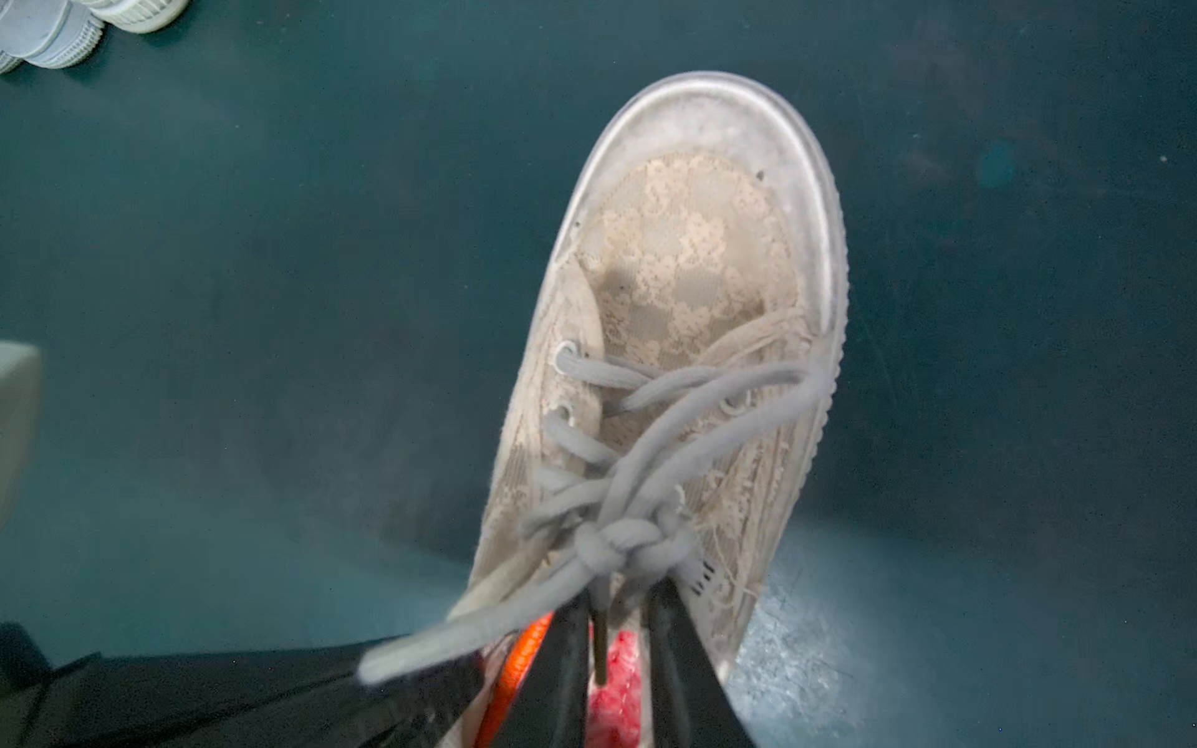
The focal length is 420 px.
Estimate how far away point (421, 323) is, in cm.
20.0
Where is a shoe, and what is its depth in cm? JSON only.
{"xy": [687, 222], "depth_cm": 13.9}
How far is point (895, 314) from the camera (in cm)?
14.8
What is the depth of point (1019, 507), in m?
0.136
